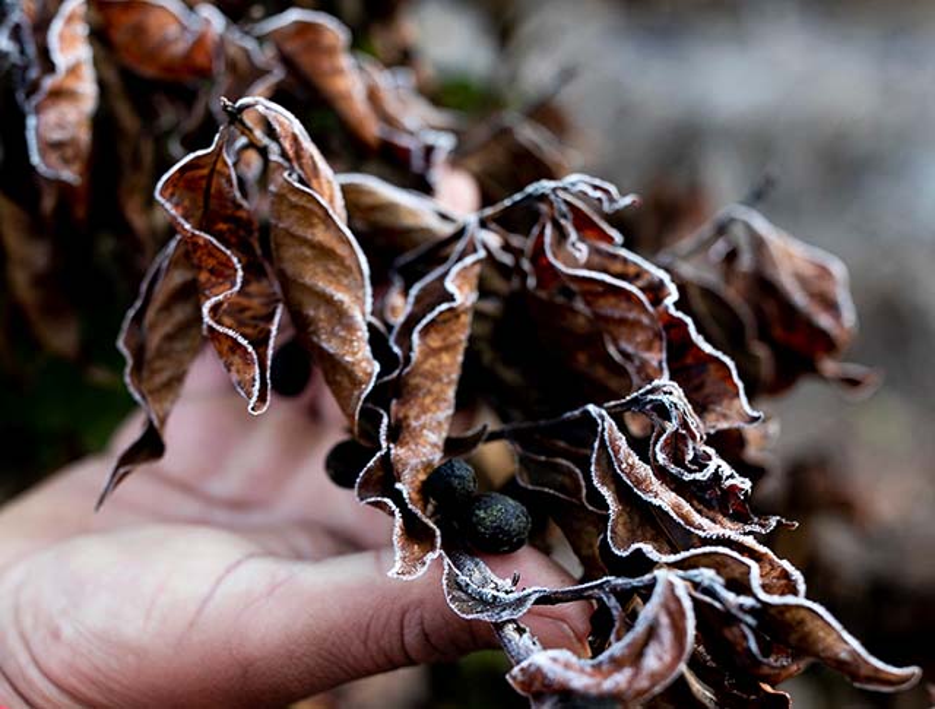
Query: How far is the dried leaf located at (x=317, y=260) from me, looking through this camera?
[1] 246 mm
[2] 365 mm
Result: 2
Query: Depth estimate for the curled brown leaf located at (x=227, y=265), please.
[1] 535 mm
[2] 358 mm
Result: 2
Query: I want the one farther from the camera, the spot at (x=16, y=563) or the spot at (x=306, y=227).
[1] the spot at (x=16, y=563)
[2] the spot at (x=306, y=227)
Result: 1
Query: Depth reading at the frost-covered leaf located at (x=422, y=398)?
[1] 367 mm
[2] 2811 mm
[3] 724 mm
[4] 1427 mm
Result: 1
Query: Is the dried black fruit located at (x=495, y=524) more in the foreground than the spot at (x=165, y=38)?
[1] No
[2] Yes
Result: 2
